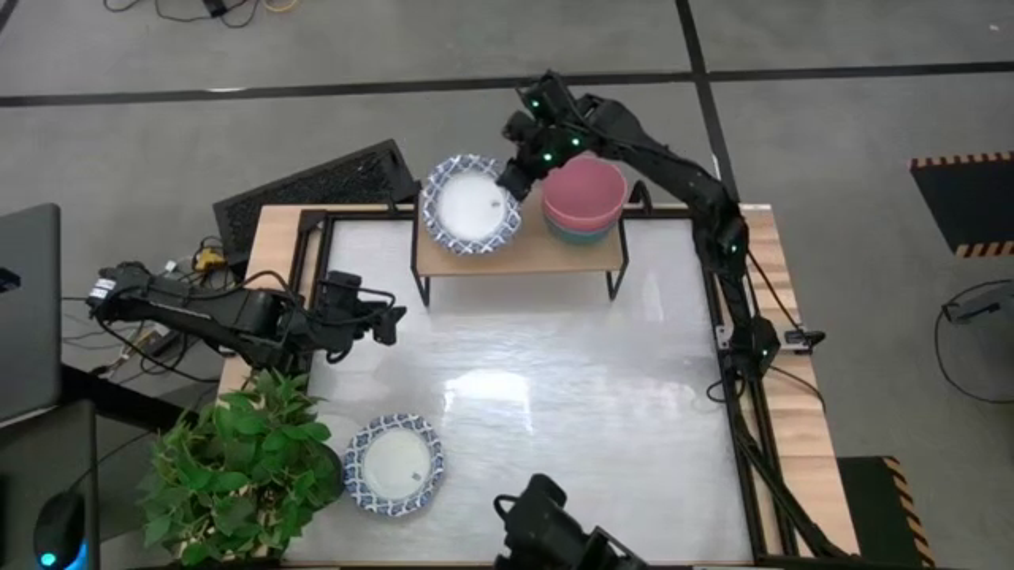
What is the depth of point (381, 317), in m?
0.776
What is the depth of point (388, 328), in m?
0.780
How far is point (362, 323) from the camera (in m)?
0.819
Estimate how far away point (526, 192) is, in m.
0.831
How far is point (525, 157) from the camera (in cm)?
85.5
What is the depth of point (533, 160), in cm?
85.4
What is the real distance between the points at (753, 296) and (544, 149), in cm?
43.3
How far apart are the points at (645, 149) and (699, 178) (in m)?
0.088
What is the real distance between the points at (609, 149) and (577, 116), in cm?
7.2
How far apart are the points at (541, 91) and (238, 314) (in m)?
0.544
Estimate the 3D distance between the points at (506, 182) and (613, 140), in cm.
18.7
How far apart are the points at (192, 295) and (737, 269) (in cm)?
81.4
